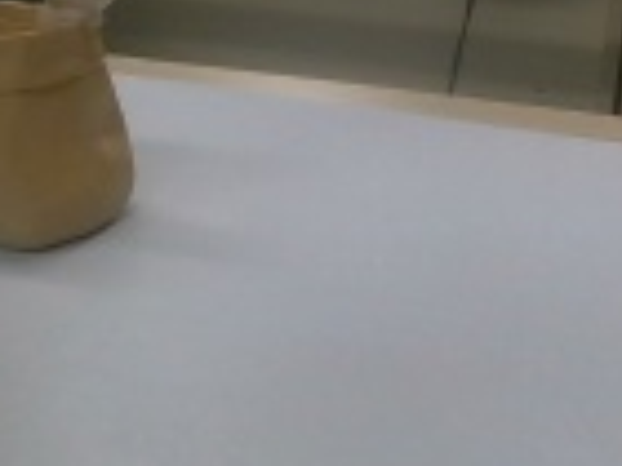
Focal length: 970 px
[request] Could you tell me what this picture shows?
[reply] A tan, sack-shaped container stands at the left of a pale grey-white tabletop with a light wood-coloured edge, partly cut off by the frame.
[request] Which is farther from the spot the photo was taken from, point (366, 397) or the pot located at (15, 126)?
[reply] The pot located at (15, 126).
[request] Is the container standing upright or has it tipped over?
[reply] Standing upright
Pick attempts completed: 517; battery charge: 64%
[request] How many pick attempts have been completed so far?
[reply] 517 pick attempts have been completed.
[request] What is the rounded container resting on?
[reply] The pale tabletop
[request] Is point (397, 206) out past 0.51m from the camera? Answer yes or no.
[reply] No.
